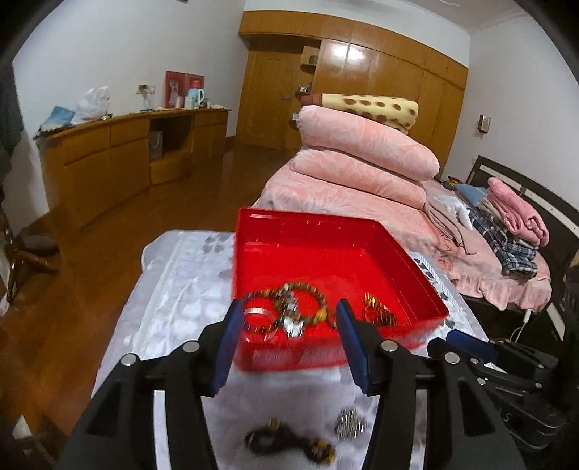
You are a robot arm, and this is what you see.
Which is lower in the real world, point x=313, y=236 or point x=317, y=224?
Point x=313, y=236 is lower.
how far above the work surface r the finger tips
The tips are 11.3 centimetres up.
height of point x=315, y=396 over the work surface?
Its height is 0.0 centimetres.
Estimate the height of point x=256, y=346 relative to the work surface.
Its height is 5.7 centimetres.
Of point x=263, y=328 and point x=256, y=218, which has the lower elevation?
It's point x=263, y=328.
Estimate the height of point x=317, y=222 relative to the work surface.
Its height is 4.9 centimetres.
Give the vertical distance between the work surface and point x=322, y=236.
It's 2.4 centimetres up.
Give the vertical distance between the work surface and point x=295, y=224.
It's 4.2 centimetres up.
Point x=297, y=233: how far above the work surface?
It's 2.5 centimetres up.
